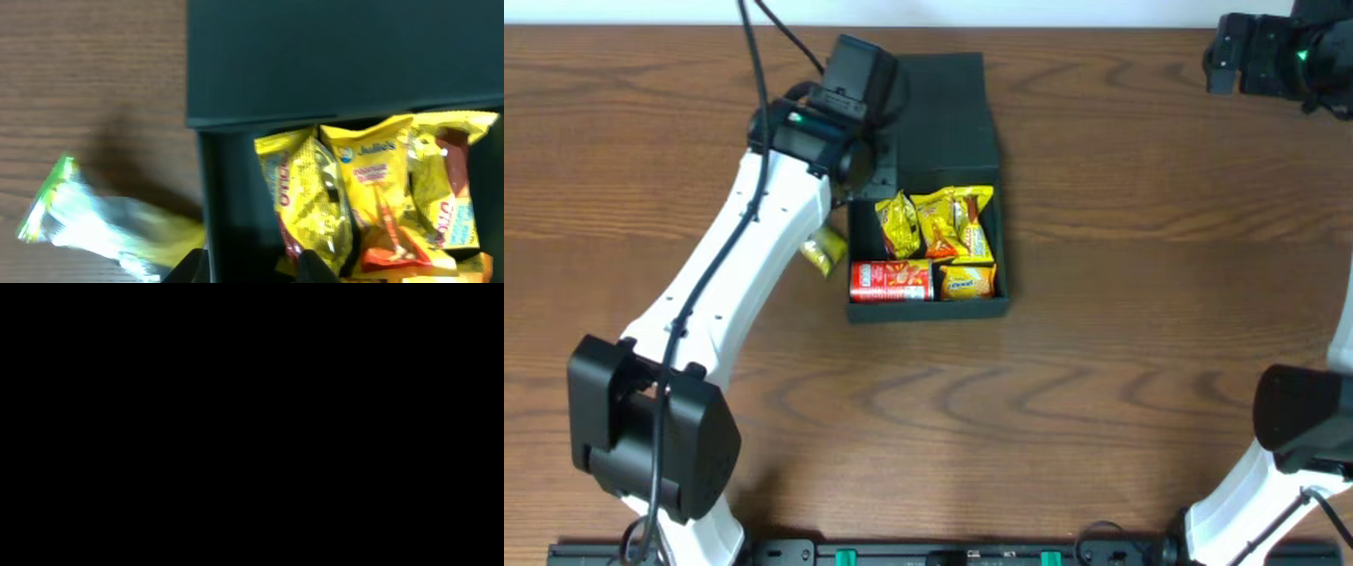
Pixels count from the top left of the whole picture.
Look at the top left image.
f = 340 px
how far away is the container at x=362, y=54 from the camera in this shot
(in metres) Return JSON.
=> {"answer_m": 0.186}
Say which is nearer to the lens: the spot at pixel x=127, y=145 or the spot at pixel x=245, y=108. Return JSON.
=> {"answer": "spot at pixel x=245, y=108"}
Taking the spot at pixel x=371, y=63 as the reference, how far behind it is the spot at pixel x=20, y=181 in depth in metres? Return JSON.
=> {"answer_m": 0.074}
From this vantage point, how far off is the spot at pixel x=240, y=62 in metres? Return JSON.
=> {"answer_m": 0.185}
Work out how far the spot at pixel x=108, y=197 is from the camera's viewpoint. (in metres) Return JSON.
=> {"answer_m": 0.255}
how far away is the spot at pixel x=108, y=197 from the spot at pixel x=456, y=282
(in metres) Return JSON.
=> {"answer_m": 0.257}
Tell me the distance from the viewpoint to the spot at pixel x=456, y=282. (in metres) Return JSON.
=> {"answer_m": 0.229}
